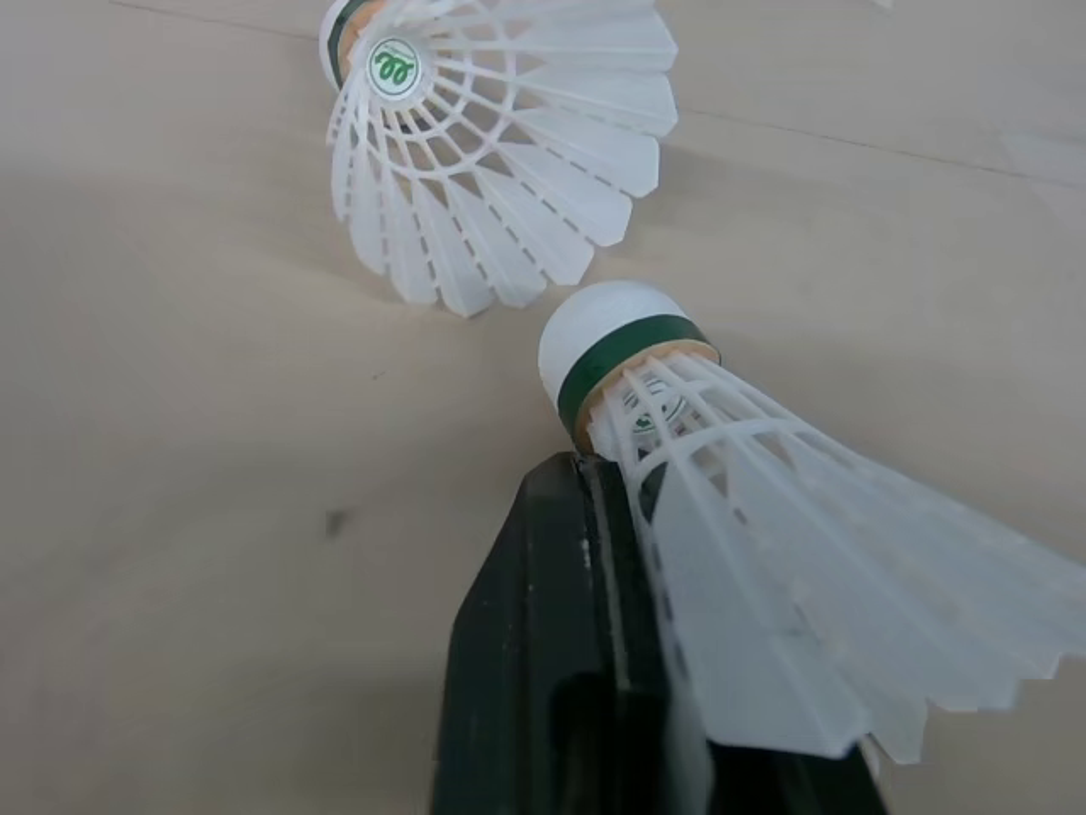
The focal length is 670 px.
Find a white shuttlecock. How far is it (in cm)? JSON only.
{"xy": [496, 128], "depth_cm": 12.8}
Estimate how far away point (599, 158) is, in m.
0.127
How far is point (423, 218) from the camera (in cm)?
11.8
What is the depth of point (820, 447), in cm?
8.0
